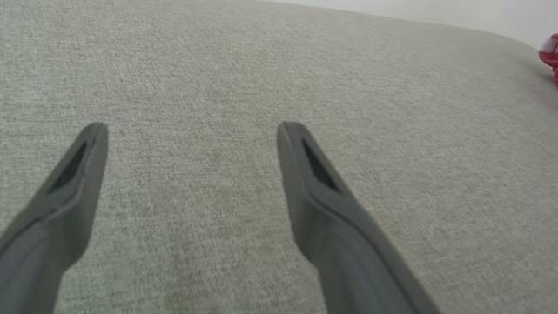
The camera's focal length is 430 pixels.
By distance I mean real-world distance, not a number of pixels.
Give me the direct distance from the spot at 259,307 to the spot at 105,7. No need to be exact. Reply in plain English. The segment joining the spot at 259,307 and the spot at 105,7 has a length of 21 cm.
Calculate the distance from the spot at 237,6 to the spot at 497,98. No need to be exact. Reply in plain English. Measured point to point, the spot at 237,6 and the spot at 497,98 are 21 cm apart.
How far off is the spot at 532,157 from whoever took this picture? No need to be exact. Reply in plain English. The distance from the camera to the spot at 532,157 comes out to 29 cm.
